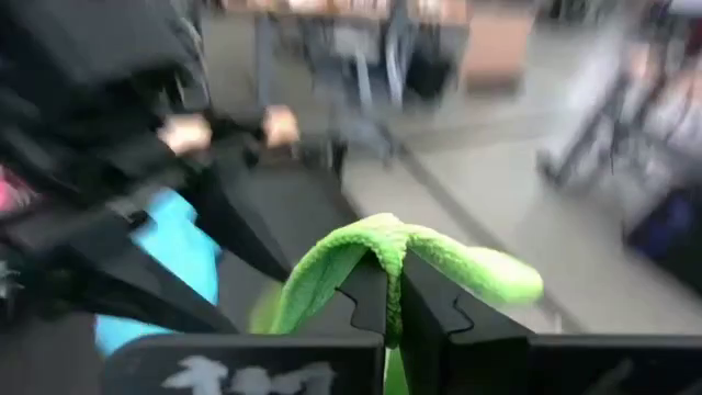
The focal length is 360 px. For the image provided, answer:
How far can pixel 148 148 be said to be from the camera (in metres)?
0.169

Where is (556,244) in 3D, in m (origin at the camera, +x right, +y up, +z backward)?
(1.150, -0.251, -1.981)

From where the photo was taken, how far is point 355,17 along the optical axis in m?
2.123

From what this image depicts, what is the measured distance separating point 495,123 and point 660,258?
1.541 m

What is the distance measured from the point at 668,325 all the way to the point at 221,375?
230.5cm

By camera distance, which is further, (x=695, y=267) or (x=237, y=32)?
(x=237, y=32)

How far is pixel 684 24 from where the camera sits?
7.118ft

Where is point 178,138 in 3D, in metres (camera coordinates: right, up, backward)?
(-0.089, 0.031, -0.181)

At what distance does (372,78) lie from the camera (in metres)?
1.955

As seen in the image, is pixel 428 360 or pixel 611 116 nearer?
pixel 428 360

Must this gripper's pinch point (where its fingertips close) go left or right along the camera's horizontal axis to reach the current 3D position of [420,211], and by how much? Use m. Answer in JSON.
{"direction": "right", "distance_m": 0.369}

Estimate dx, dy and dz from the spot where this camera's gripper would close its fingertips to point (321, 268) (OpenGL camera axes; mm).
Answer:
(-20, -4, -6)

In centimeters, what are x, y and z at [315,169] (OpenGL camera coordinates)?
(-7.3, 5.9, -69.3)

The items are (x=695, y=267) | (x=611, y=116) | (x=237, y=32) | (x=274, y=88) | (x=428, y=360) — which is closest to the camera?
(x=428, y=360)

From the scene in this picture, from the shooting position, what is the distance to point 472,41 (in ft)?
10.891

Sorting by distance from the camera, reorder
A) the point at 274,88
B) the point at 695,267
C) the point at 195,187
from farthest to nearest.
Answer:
1. the point at 274,88
2. the point at 695,267
3. the point at 195,187

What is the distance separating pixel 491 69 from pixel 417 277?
3.993m

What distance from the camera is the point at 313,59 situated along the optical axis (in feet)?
6.297

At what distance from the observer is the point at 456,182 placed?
2261mm

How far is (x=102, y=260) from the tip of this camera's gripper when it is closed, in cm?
10.8

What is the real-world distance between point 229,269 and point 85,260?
1.269ft

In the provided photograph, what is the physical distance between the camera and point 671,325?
1.673m

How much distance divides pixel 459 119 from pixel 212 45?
2241 mm

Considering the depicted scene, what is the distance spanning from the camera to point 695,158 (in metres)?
1.896

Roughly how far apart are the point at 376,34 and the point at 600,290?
70.20 inches

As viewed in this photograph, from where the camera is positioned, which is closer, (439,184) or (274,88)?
(439,184)

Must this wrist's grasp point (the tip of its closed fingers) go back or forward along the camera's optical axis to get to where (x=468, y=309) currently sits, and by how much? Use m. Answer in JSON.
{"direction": "back", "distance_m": 0.044}
